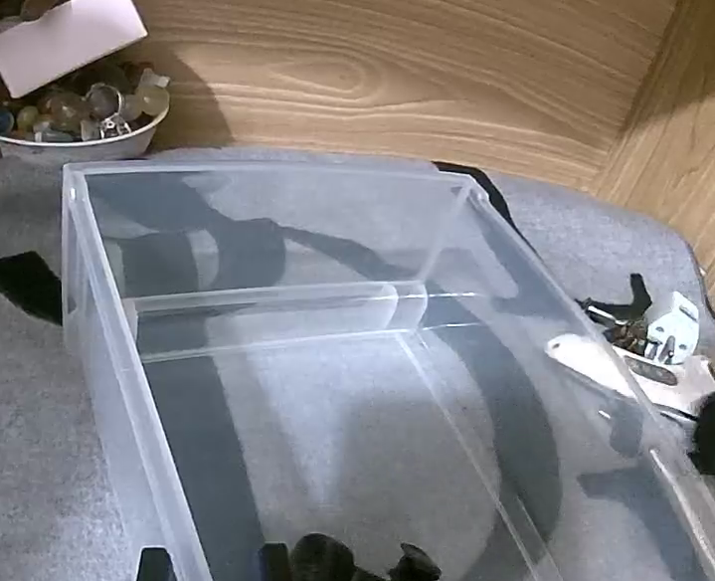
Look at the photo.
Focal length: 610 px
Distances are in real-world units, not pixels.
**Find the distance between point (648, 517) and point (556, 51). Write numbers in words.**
thirty-nine centimetres

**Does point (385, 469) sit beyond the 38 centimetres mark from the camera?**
no

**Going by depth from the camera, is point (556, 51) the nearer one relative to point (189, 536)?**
no

